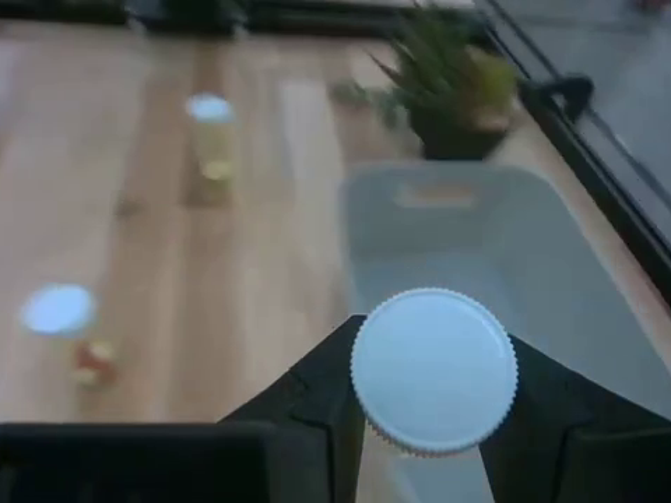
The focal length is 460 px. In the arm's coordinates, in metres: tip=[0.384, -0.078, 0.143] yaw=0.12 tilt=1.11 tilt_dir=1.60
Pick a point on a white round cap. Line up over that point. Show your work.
White round cap: at (58, 309)
Going straight down, the gripper lands at: (336, 499)
Gap right in the image ≈ -0.133 m
Gap up in the image ≈ 0.053 m
Image right, in the arm's axes = (cos(yaw), sin(yaw)) = (cos(0.12), sin(0.12)) = (0.993, 0.120)
Image up, in the arm's axes = (-sin(yaw), cos(yaw)) = (-0.120, 0.993)
Move = gap right * image right + gap up * image up = -0.133 * (0.993, 0.120) + 0.053 * (-0.120, 0.993) = (-0.138, 0.037) m
Target = tip + move = (0.384, -0.078) + (-0.138, 0.037) = (0.246, -0.041) m
Length of the move = sqrt((-0.138)^2 + 0.037^2) = 0.143 m
Lined up to begin with (within 0.02 m)? 0.143 >= 0.02, so no
